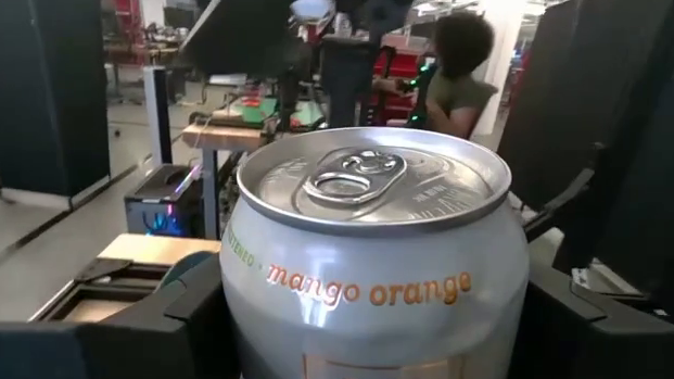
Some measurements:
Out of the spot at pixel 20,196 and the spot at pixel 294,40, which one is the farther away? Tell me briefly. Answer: That would be the spot at pixel 20,196.
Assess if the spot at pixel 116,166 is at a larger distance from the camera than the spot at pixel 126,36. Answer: no
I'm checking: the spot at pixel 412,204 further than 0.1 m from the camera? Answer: no
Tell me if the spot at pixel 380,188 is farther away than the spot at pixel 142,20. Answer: no
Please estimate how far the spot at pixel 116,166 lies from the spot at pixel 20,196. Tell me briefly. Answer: Around 0.79 m, point to point.
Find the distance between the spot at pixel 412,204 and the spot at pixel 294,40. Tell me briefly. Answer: Somewhere around 0.13 m.
